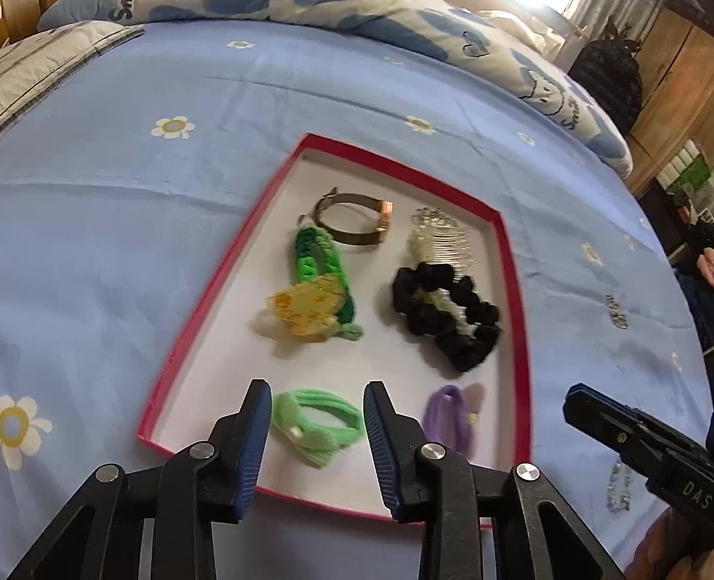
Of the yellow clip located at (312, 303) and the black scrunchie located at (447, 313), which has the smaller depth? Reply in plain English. The yellow clip, it seems.
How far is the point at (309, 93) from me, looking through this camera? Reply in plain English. I'd estimate 373 mm.
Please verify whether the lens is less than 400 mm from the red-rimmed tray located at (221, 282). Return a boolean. true
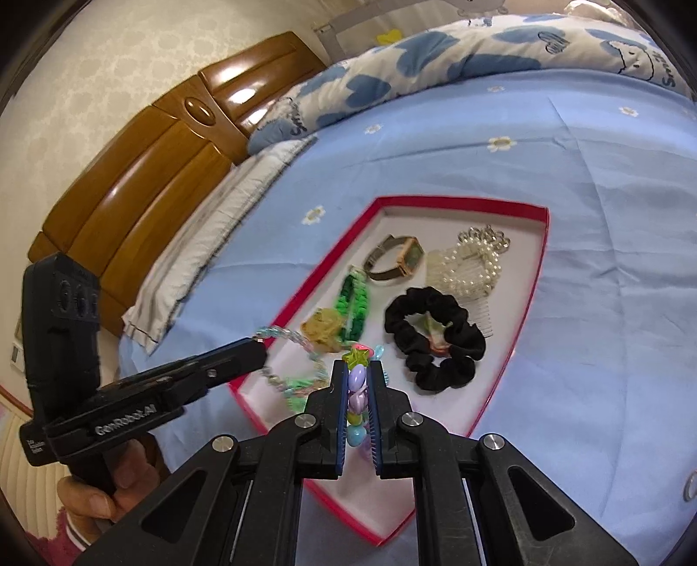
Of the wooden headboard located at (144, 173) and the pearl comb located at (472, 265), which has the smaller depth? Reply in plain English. The pearl comb, it seems.
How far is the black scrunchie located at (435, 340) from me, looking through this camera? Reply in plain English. I'd estimate 182 mm.
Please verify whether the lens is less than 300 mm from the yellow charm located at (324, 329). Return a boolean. true
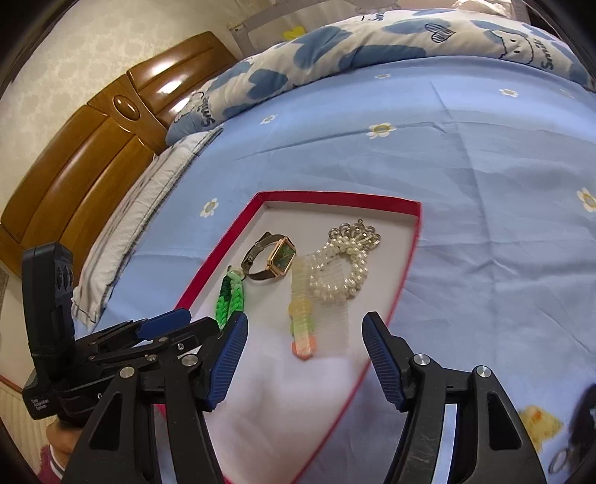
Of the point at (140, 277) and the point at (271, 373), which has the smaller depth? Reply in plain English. The point at (271, 373), it seems.
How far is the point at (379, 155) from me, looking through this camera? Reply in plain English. I'd estimate 269 mm.
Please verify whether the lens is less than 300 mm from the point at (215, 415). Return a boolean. true
